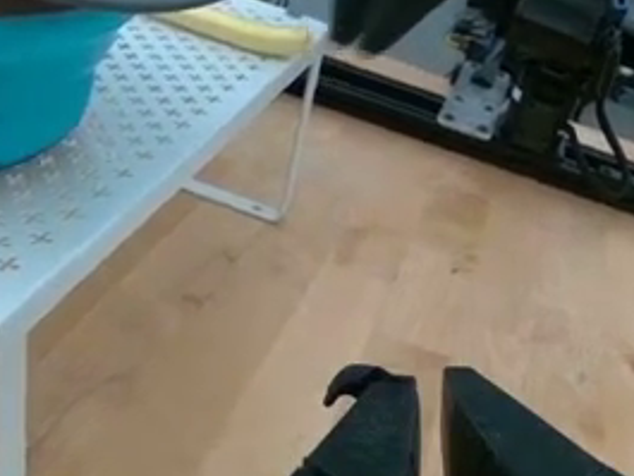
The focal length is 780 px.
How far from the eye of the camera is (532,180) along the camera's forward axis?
67.7cm

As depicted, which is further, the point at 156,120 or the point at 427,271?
the point at 427,271

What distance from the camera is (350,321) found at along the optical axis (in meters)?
0.46

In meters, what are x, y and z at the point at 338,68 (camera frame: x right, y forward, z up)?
(0.022, 0.742, 0.161)

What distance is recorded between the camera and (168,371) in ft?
1.27

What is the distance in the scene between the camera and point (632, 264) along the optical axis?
1.939 ft

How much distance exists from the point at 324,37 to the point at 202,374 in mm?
201

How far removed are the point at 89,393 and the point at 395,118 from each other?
1.369ft

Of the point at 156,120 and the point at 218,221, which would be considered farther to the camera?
the point at 218,221

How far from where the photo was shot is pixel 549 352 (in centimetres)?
47.1

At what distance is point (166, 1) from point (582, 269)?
1.477 feet

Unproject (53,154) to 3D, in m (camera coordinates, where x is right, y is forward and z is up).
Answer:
(-0.090, 0.270, 0.028)

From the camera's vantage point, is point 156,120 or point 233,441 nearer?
point 156,120

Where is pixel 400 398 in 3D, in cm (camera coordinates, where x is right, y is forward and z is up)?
(1.0, 9.4, -2.0)

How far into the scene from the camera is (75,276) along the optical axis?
0.23 meters

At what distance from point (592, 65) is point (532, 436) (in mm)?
622

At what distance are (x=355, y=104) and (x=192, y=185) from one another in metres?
0.22

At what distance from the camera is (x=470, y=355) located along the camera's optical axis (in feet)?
1.48

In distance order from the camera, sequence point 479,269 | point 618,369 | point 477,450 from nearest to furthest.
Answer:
point 477,450, point 618,369, point 479,269

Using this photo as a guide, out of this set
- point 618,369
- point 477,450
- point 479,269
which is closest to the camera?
point 477,450

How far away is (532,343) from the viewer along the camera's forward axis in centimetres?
47.5

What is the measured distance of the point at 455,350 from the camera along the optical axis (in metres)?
0.45

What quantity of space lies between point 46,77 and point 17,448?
0.361ft
